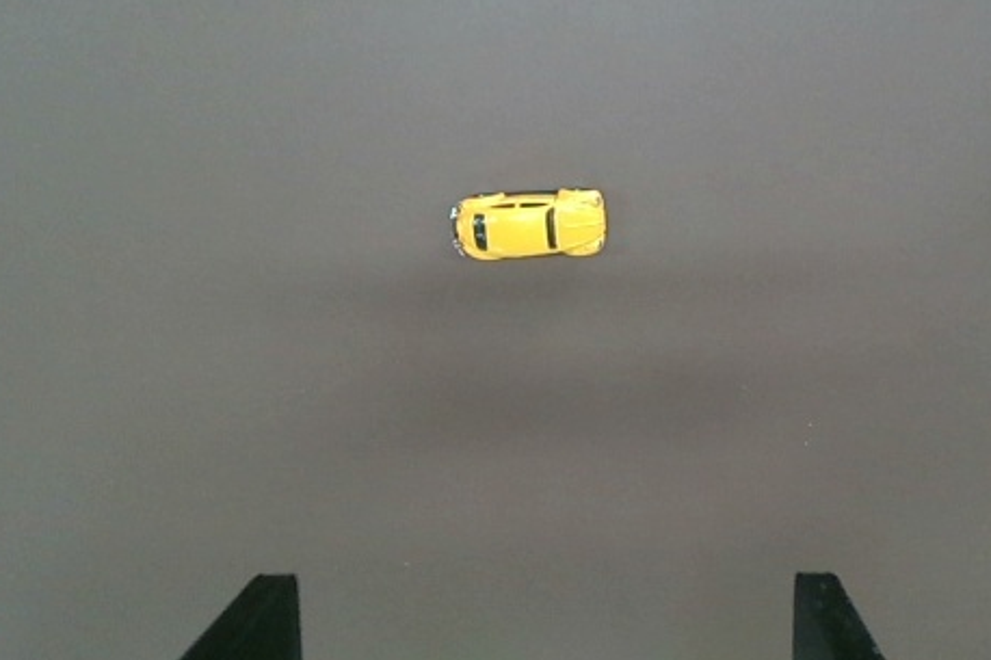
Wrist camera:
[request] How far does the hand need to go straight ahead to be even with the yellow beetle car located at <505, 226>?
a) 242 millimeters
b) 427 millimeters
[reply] b
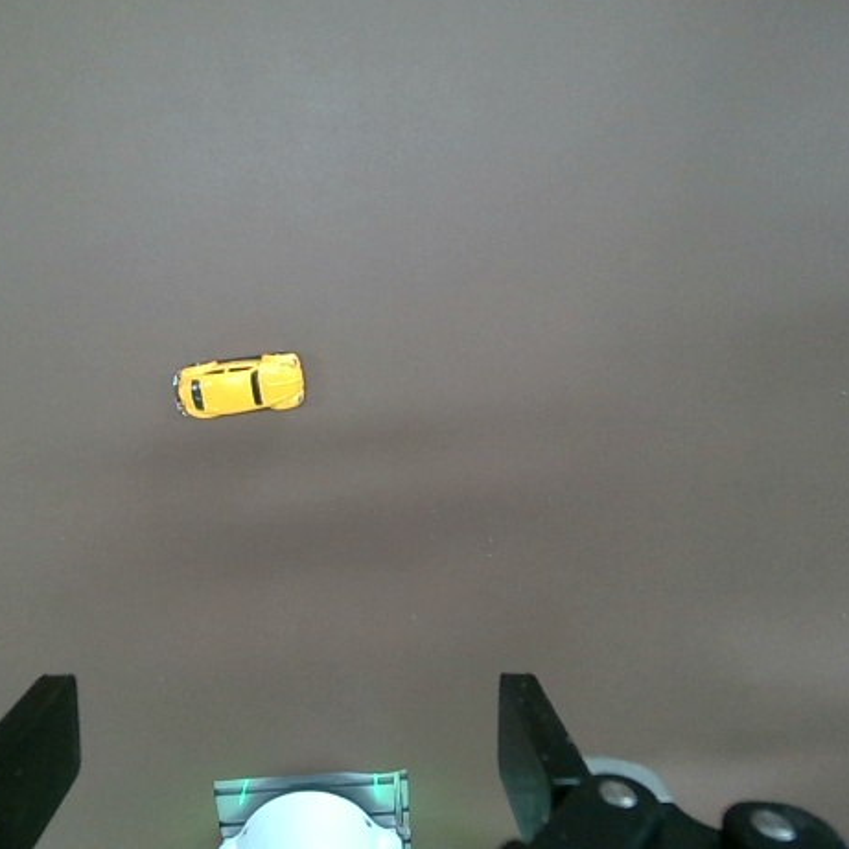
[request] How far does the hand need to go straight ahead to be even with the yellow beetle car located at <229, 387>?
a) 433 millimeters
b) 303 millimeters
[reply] a
